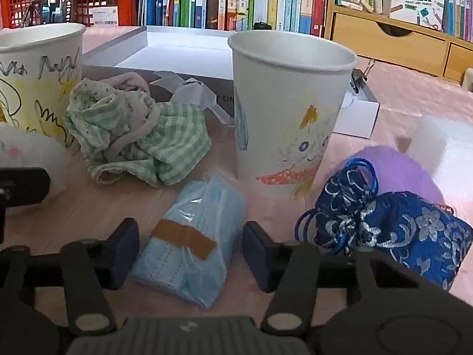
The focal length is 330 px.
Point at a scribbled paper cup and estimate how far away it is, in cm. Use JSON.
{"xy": [290, 78], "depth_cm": 15.2}
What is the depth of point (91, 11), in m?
0.629
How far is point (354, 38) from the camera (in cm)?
52.3
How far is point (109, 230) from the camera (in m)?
0.173
